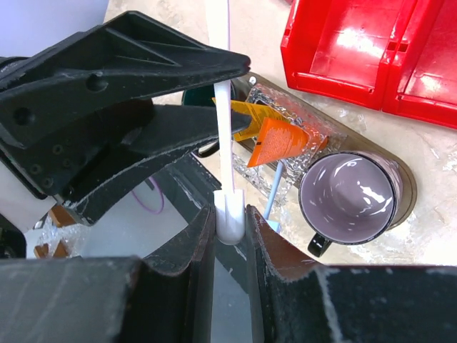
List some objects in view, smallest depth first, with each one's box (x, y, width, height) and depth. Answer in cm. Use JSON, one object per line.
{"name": "orange packet", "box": [247, 118, 63, 49], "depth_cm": 25.0}
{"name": "red plastic bin", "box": [281, 0, 176, 129], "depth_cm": 25.5}
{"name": "clear plastic wrapper", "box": [233, 83, 113, 124], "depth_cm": 29.2}
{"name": "brown tray", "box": [238, 72, 179, 157], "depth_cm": 33.3}
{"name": "purple enamel mug", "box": [299, 151, 104, 106], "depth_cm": 33.6}
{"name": "clear plastic wrapper", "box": [36, 217, 55, 40], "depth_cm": 78.3}

